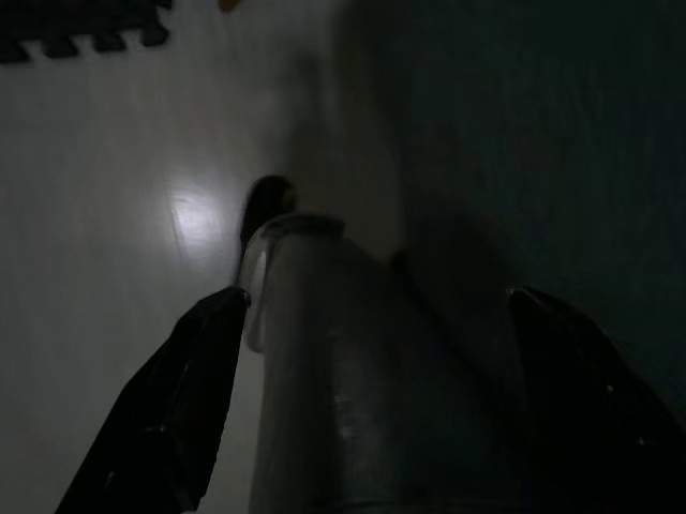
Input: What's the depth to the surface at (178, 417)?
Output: Close to 7.2 centimeters.
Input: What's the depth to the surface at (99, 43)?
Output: Close to 51.2 centimeters.
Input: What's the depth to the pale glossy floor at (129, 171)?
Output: Close to 55.5 centimeters.
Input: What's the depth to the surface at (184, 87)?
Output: Close to 54.7 centimeters.
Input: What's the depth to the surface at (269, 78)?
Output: Close to 56.0 centimeters.
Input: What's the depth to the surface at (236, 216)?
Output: Close to 58.2 centimeters.
